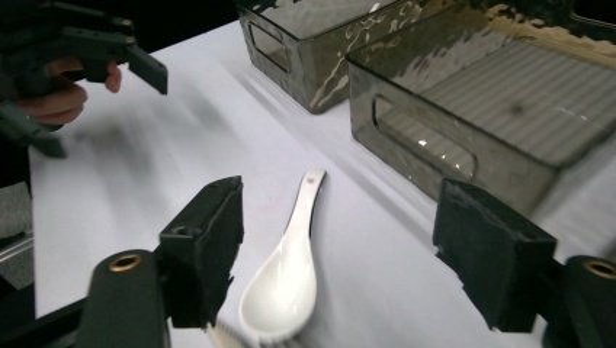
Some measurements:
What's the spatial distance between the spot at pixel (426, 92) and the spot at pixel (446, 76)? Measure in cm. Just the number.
3.1
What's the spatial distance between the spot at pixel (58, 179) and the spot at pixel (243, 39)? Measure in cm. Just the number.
28.8
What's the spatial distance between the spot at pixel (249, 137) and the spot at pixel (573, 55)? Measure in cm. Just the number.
33.8
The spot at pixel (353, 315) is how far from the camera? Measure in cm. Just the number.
18.1
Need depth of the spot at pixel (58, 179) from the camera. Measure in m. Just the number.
0.302
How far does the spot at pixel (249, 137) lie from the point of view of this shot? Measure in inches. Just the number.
11.9
